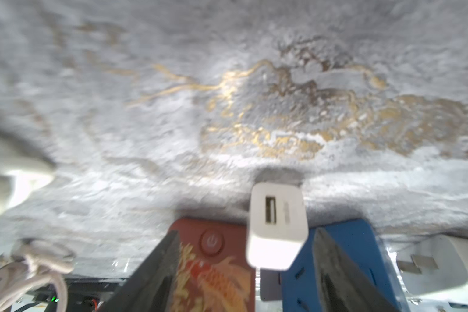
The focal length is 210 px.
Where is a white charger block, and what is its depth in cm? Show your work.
Position in the image: (278, 223)
Edge pixels: (248, 224), (308, 229)
Apparent size = sqrt((308 - 248)**2 + (229 - 224)**2) = 60 px
True size ~ 2.6 cm
Depth = focal length * true size / apparent size = 210 * 2.6 / 60 = 9.1 cm
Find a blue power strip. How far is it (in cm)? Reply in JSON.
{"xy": [353, 235], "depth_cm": 11.7}
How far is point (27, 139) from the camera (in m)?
0.093
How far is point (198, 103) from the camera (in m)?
0.075
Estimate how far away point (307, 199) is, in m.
0.115
